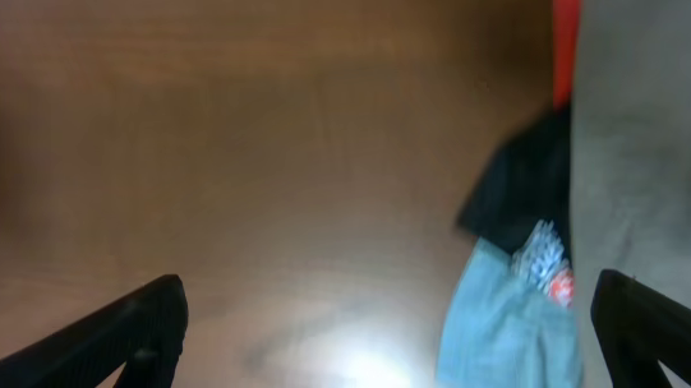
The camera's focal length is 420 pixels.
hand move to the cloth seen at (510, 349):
right 8.0cm; down 15.5cm; forward 12.1cm
